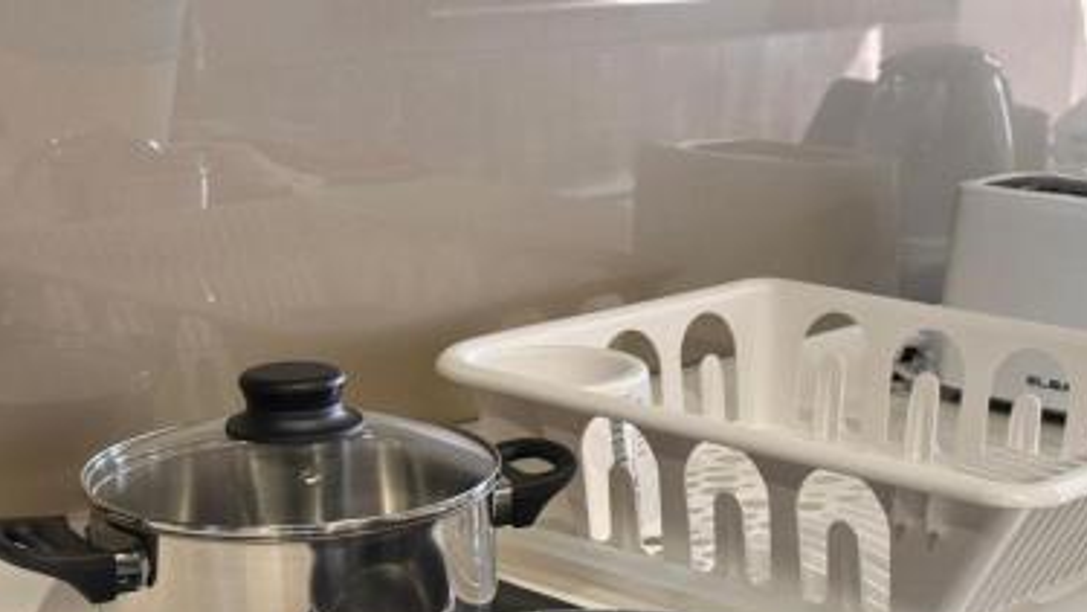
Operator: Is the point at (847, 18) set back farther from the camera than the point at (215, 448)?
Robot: Yes
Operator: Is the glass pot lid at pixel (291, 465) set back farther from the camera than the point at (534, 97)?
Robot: No
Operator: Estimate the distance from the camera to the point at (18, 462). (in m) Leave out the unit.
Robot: 1.58
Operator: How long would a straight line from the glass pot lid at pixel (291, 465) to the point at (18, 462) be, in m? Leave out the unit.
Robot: 0.22
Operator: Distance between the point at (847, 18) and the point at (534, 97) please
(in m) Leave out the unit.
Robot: 0.34
